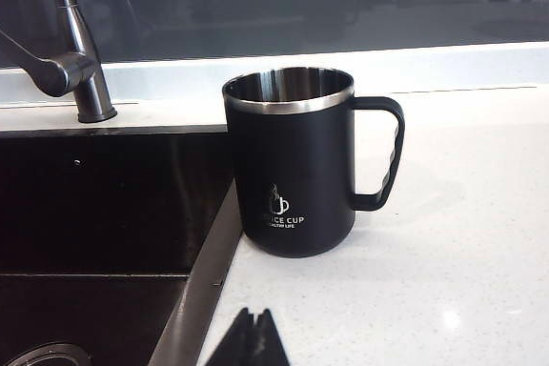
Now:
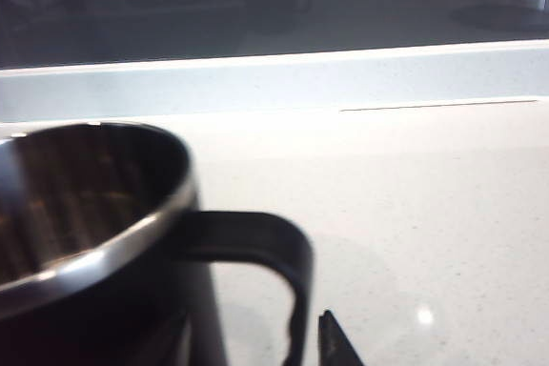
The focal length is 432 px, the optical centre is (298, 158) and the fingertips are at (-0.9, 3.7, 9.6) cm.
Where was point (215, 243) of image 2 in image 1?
[364, 100]
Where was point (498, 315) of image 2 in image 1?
[496, 187]
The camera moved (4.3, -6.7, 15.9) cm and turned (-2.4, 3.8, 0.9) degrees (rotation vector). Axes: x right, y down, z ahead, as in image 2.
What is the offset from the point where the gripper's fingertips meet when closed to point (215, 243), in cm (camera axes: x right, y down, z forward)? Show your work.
In image 1: (364, 100)
Lens distortion: small
Corrected for the turn = (364, 100) rotated by (2.4, -3.8, -0.9) degrees = (334, 81)
Parallax in y = 81 - 243 = -162 px
Pixels from centre = 81 - 158 = -77 px
Depth = (focal length * move down - pixels from centre * move ahead) / parallax = (432 * (-6.7) - (-77) * 15.9) / (-162) = (-2894.4 - (-1224.3)) / (-162) = -1670.1 / (-162) = 10.3 cm
Right of the camera = (x - centre x) * depth / focal length = (215 - 298) * 10.3 / 432 = -2.0 cm
Down from the camera = (y - centre y) * depth / focal length = (243 - 158) * 10.3 / 432 = 2.0 cm
Offset = (right, down, depth) - fingertips = (-2.0, 2.0, 10.3) - (-0.9, 3.7, 9.6) = (-1.1, -1.7, 0.7) cm
If I closed now, would that point be between the fingertips? maybe
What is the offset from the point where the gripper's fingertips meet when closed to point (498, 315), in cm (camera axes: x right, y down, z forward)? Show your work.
In image 1: (496, 187)
Lens distortion: small
Corrected for the turn = (496, 187) rotated by (2.4, -3.8, -0.9) degrees = (462, 166)
Parallax in y = 166 - 315 = -149 px
Pixels from centre = 166 - 158 = 8 px
Depth = (focal length * move down - pixels from centre * move ahead) / parallax = (432 * (-6.7) - 8 * 15.9) / (-149) = (-2894.4 - 127.2) / (-149) = -3021.6 / (-149) = 20.3 cm
Right of the camera = (x - centre x) * depth / focal length = (498 - 298) * 20.3 / 432 = 9.4 cm
Down from the camera = (y - centre y) * depth / focal length = (315 - 158) * 20.3 / 432 = 7.4 cm
Offset = (right, down, depth) - fingertips = (9.4, 7.4, 20.3) - (-0.9, 3.7, 9.6) = (10.3, 3.7, 10.7) cm
If I closed now, would that point be between the fingertips? no
